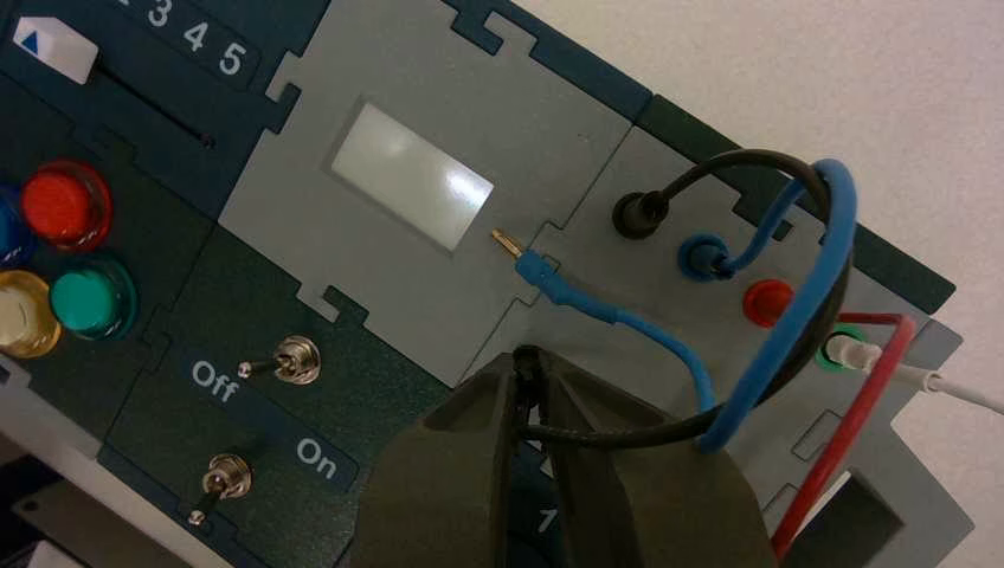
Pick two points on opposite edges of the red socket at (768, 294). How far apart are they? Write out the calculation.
Physical size: about 1.4 cm
Edges: (750, 321), (779, 280)
Size in pixels = sqrt((779 - 750)^2 + (321 - 280)^2) = 50 px
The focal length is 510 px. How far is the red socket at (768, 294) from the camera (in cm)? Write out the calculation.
Depth = focal length * physical size / size in pixels = 510 * 1.4 / 50 = 14.3 cm
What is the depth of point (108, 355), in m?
0.19
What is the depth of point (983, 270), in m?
0.22
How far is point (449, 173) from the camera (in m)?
0.16
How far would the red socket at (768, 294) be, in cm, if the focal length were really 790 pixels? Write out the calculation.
Depth = focal length * physical size / size in pixels = 790 * 1.4 / 50 = 22.1 cm
